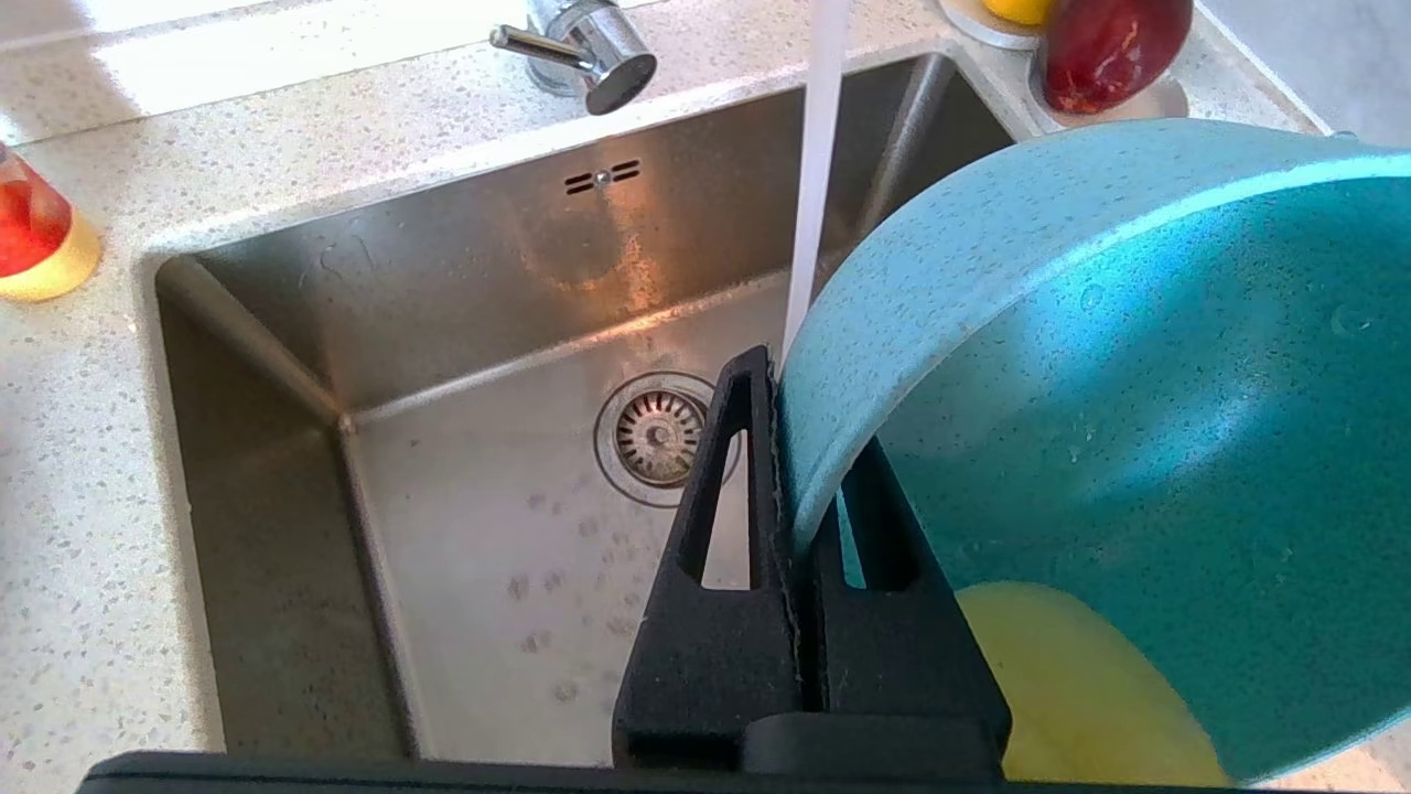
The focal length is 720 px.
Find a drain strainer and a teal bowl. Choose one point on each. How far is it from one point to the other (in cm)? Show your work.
Drain strainer: at (648, 431), depth: about 59.9 cm
Teal bowl: at (1105, 334), depth: about 15.7 cm
Gap across the image: about 13.8 cm
Depth gap = 59.9 - 15.7 = 44.2 cm
Straight-line distance = sqrt(gap across the image^2 + depth gap^2) = sqrt(13.8^2 + 44.2^2) = 46.3 cm
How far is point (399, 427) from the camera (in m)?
0.59
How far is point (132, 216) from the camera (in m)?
0.40
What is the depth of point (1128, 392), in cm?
16.5
